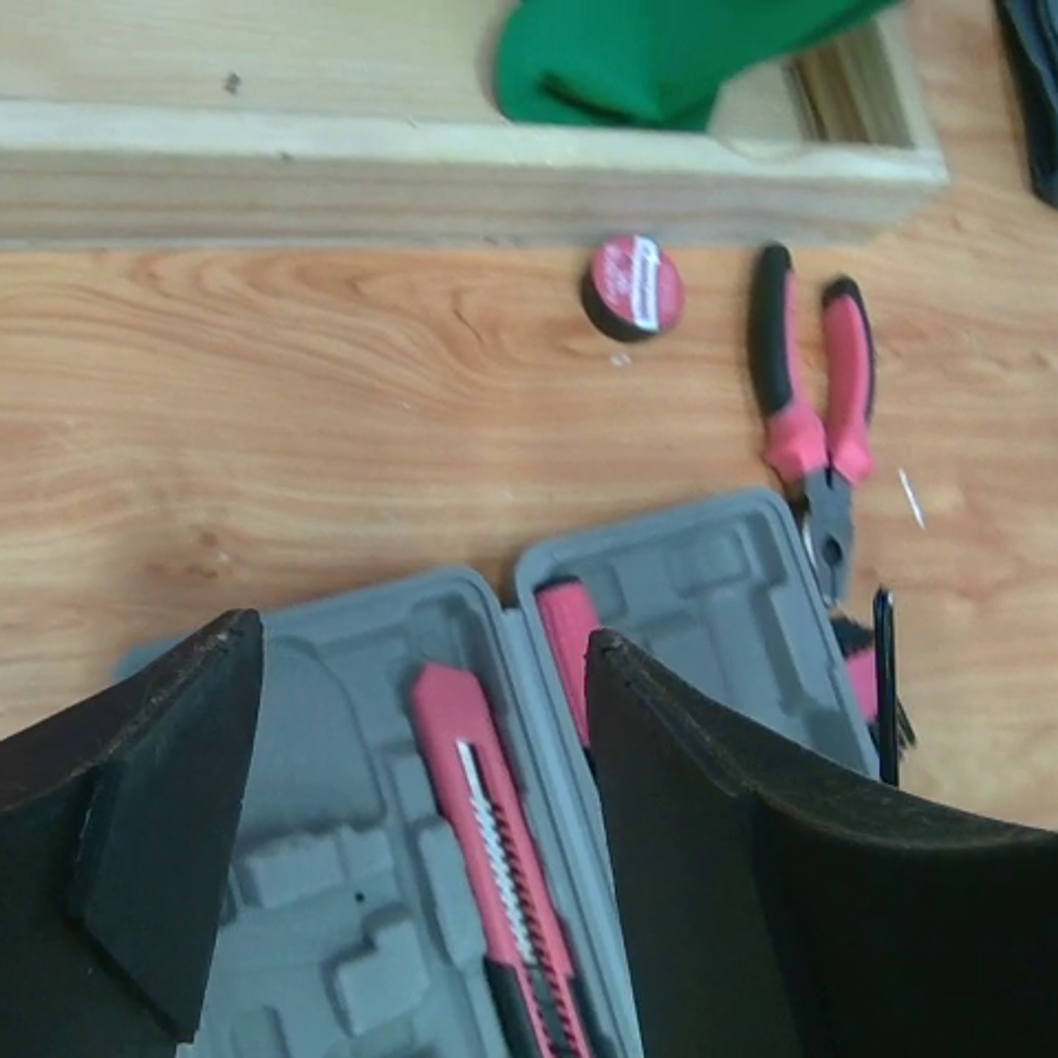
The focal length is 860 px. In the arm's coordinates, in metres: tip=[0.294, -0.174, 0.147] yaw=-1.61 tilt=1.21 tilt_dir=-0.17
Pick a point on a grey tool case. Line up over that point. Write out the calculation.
Grey tool case: at (351, 942)
Spot straight below the gripper: (284, 715)
Gap right in the picture ≈ 0.025 m
Gap up in the picture ≈ -0.064 m
Picture right, in the arm's axes = (cos(yaw), sin(yaw)) = (cos(-1.61), sin(-1.61)) = (-0.039, -0.999)
Picture up, in the arm's axes = (-sin(yaw), cos(yaw)) = (0.999, -0.039)
Move = gap right * picture right + gap up * picture up = 0.025 * (-0.039, -0.999) + (-0.064) * (0.999, -0.039) = (-0.065, -0.022) m
New position = tip + move = (0.294, -0.174) + (-0.065, -0.022) = (0.229, -0.196) m
Distance to move = sqrt((-0.065)^2 + (-0.022)^2) = 0.069 m
Lined up to begin with (within 0.02 m)? 0.069 >= 0.02, so no
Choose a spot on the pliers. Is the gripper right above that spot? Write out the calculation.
Pliers: at (821, 457)
Spot straight below the gripper: (284, 715)
Gap right in the picture ≈ 0.207 m
Gap up in the picture ≈ 0.113 m
Picture right, in the arm's axes = (cos(yaw), sin(yaw)) = (cos(-1.61), sin(-1.61)) = (-0.039, -0.999)
Picture up, in the arm's axes = (-sin(yaw), cos(yaw)) = (0.999, -0.039)
Move = gap right * picture right + gap up * picture up = 0.207 * (-0.039, -0.999) + 0.113 * (0.999, -0.039) = (0.105, -0.211) m
New position = tip + move = (0.294, -0.174) + (0.105, -0.211) = (0.399, -0.385) m
Distance to move = sqrt(0.105^2 + (-0.211)^2) = 0.236 m
Lined up (within 0.02 m)? 0.236 >= 0.02, so no
